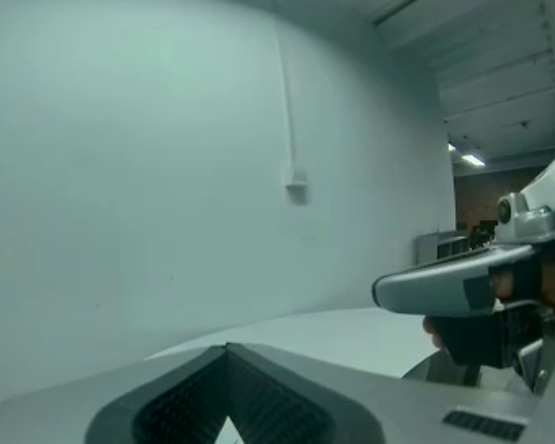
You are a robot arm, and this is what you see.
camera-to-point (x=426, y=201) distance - 1.8 metres
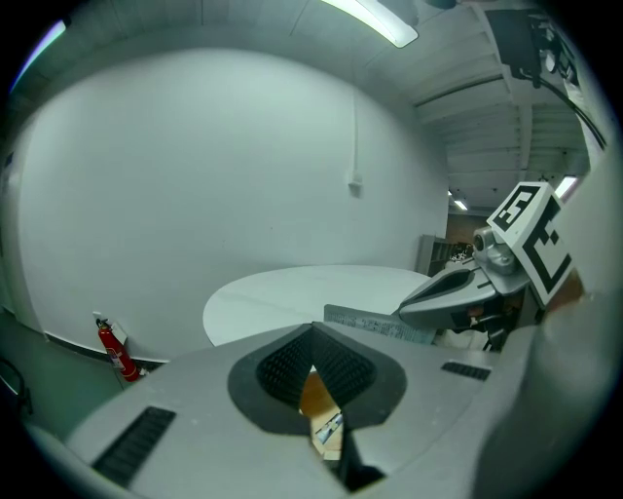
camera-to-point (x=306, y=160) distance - 0.8 metres
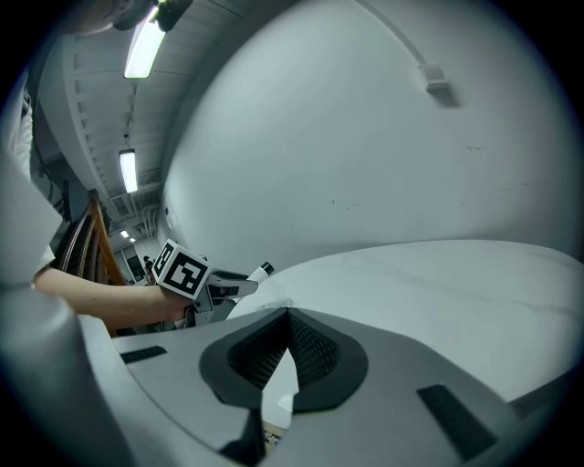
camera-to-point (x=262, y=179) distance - 0.7 metres
